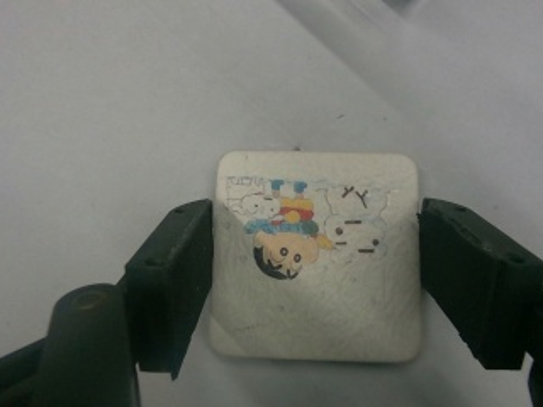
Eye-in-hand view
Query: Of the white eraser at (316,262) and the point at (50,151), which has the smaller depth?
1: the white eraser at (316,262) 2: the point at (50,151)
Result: 1
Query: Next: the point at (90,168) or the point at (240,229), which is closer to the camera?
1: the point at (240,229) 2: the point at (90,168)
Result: 1
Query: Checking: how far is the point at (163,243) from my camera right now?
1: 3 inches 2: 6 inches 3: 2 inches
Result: 1
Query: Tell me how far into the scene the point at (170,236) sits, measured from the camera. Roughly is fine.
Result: 3 inches
